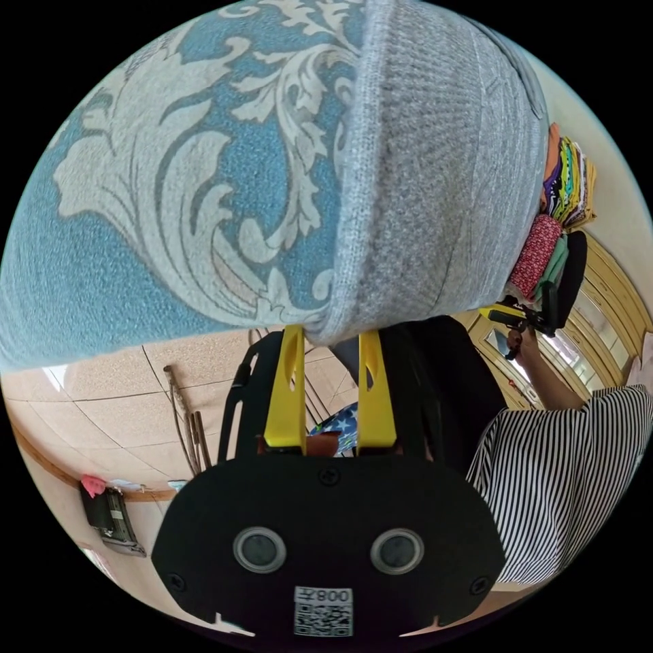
Between the spot at pixel column 252, row 233 and the spot at pixel column 235, row 178, what's closest to the camera? The spot at pixel column 235, row 178
Between the spot at pixel column 454, row 182 and the spot at pixel column 333, row 196, what's closest to the camera? The spot at pixel column 333, row 196
Between the spot at pixel column 252, row 185 and the spot at pixel column 329, row 228, what's closest to the camera? The spot at pixel column 252, row 185
Find the depth of the spot at pixel column 234, row 324. About 11.9 centimeters
